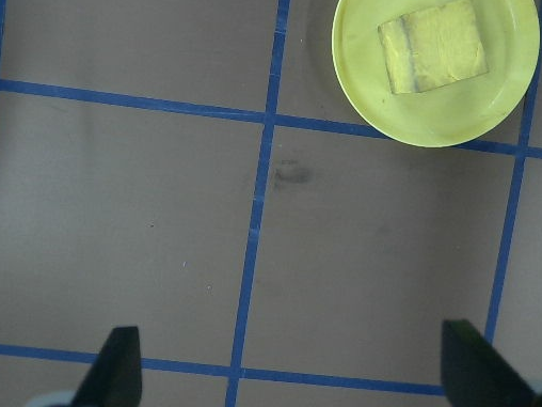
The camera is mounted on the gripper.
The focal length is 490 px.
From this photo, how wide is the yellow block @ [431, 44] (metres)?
Something like 0.075 m.
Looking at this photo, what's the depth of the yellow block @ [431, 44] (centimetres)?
Maybe 38.1 cm.
